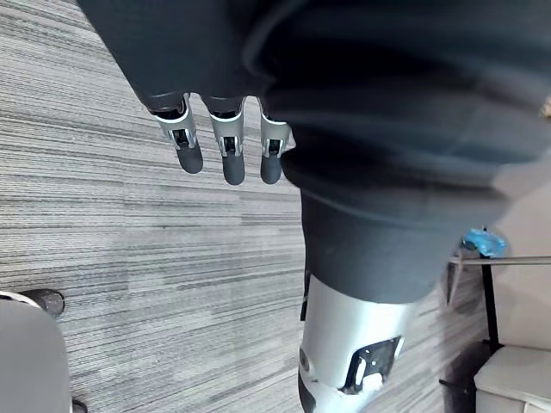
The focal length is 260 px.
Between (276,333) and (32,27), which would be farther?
(276,333)

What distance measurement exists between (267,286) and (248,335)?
13.4 centimetres

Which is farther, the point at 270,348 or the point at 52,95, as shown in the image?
the point at 270,348

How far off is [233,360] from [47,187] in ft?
1.826

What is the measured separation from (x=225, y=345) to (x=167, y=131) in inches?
25.92

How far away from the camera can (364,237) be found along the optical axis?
6.3 cm

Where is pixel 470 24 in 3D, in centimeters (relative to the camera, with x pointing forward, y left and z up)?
(3.4, -2.5, 2.5)

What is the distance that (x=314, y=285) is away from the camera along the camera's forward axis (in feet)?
0.284

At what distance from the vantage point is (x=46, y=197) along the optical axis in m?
0.472

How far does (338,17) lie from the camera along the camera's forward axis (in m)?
0.042

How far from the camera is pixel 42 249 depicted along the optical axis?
467 millimetres

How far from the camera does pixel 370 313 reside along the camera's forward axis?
0.082 m

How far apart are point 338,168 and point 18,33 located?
0.693 metres

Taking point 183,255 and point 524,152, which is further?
point 183,255

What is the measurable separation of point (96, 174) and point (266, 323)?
55.0 cm

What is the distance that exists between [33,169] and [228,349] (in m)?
0.562

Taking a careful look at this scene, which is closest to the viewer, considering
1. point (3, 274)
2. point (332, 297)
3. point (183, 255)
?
point (332, 297)

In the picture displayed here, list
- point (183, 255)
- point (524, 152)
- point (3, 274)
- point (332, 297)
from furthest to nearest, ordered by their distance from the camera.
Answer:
point (183, 255) > point (3, 274) > point (332, 297) > point (524, 152)

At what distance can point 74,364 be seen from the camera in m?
0.484

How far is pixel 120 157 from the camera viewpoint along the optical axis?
53.8cm

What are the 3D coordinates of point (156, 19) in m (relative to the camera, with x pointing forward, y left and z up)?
(0.050, 0.024, 0.037)

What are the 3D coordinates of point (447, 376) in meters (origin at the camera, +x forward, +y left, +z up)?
(1.380, -0.878, -0.864)

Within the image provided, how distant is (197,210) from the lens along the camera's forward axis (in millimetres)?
634
